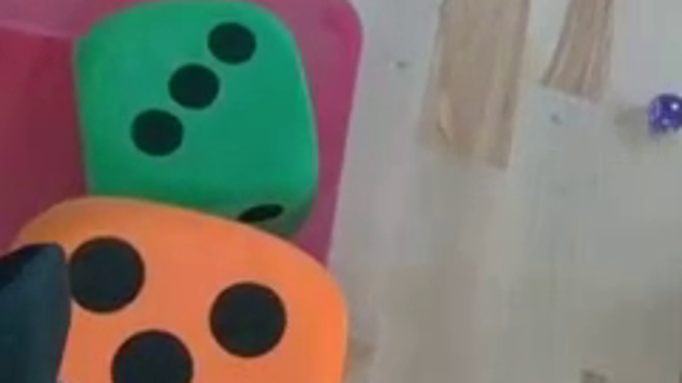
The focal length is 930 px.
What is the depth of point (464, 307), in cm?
38.5
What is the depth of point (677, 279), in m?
0.41
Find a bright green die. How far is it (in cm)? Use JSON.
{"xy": [191, 83], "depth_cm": 31.3}
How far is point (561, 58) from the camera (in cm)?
44.7
